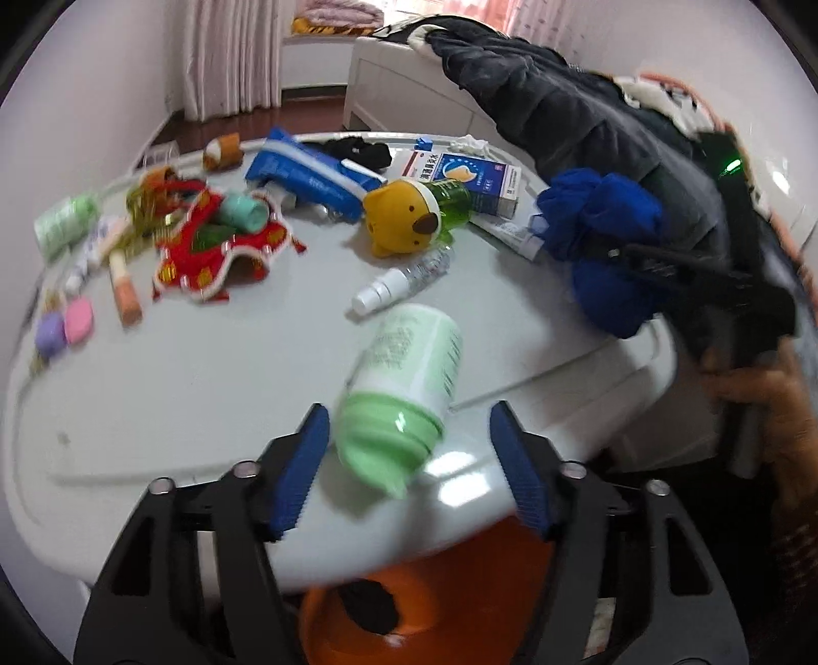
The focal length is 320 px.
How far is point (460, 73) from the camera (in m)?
0.48
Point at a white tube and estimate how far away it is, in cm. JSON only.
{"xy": [509, 234], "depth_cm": 27.9}
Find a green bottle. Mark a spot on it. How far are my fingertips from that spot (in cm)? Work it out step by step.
Where the fingertips would meet: pixel (410, 414), depth ≈ 13.1 cm
Green bottle: pixel (390, 419), depth ≈ 11.9 cm
Ahead = object depth - fingertip depth = 11.9 - 13.1 = -1.2 cm
Right of the fingertips ≈ -0.8 cm
Down from the fingertips ≈ -0.1 cm
Distance = sqrt(ahead^2 + right^2 + down^2) = sqrt((-1.2)^2 + (-0.8)^2 + (-0.1)^2) = 1.4 cm
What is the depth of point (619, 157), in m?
0.31
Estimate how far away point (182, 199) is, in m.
0.23
